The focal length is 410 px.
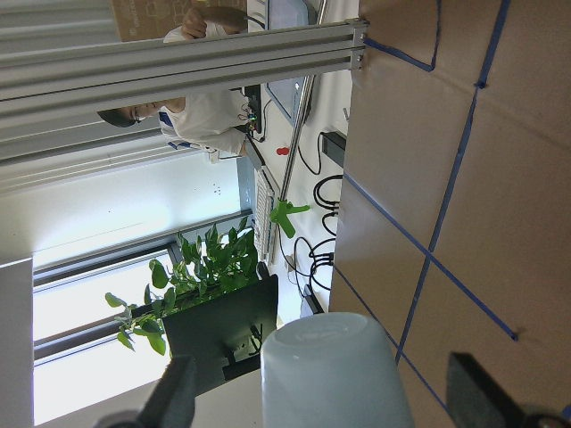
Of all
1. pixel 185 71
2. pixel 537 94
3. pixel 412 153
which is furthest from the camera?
pixel 412 153

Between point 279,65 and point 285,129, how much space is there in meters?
0.587

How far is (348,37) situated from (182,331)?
80.8cm

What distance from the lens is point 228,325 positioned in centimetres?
113.8

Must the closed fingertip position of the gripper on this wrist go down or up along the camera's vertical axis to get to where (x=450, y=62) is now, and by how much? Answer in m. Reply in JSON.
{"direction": "up", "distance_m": 0.230}

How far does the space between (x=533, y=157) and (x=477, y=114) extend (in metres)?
0.080

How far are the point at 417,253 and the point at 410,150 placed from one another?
15.8 centimetres

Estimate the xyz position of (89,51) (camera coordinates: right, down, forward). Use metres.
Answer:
(-0.222, -0.183, 0.464)

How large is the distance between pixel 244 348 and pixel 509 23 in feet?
3.557

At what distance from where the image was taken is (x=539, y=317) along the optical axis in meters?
0.453

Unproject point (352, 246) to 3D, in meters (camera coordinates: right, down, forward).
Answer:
(0.128, 0.064, 0.810)

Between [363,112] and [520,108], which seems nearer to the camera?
[520,108]

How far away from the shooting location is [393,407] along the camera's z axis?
0.159 metres

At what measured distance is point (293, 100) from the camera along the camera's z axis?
0.983m

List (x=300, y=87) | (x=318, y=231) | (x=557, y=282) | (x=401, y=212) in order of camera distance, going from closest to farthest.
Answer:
(x=557, y=282)
(x=401, y=212)
(x=300, y=87)
(x=318, y=231)

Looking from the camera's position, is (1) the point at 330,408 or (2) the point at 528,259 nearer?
(1) the point at 330,408

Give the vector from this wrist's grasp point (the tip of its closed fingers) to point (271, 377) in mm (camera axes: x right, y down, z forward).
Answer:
(-18, 6, 1)

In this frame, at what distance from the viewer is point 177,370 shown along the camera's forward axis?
0.433 feet

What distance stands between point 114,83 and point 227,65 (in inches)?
5.34

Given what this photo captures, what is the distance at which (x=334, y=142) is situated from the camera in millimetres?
863

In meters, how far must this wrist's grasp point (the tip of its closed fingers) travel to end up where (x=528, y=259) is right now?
0.378

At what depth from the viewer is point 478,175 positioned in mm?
478

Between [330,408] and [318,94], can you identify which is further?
[318,94]

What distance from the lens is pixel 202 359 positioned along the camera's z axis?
1.175 metres

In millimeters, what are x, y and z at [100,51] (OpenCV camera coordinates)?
(-211, -183, 466)

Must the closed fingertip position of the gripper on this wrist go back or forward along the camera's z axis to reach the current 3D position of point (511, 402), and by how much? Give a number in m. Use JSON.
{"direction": "back", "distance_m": 0.049}

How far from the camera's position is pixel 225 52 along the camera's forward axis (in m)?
0.515
